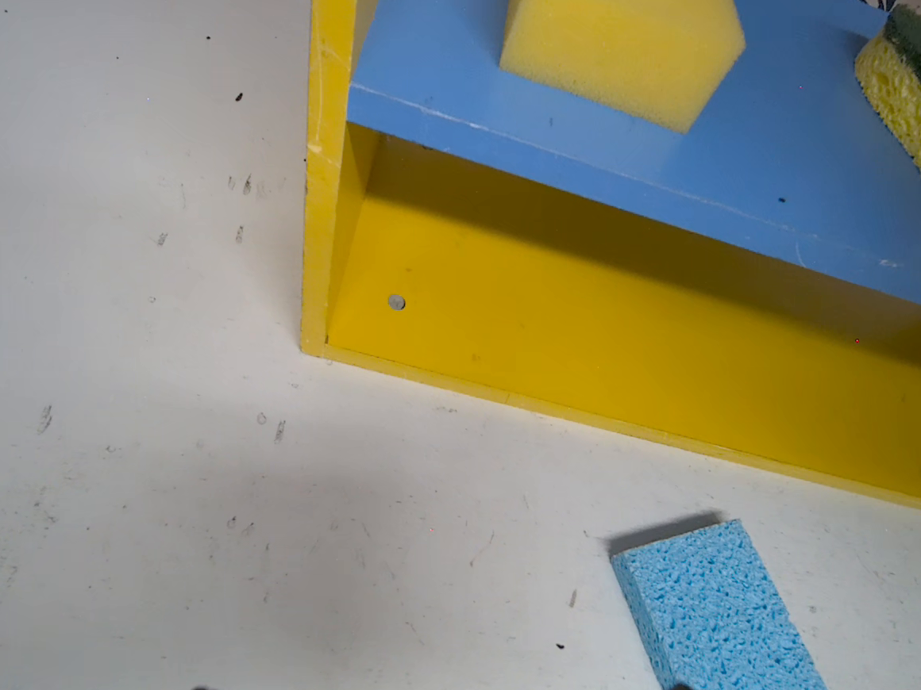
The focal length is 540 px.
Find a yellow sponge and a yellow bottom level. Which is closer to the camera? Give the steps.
Yellow sponge: at (622, 30), depth ≈ 16.7 cm
Yellow bottom level: at (591, 314), depth ≈ 32.4 cm
Compare the depths: 16.7 < 32.4
Closer: yellow sponge
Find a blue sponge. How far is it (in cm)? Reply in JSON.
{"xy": [722, 642], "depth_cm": 24.6}
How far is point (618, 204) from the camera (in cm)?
18.0
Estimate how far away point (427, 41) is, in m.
0.178
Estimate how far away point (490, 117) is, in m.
0.169
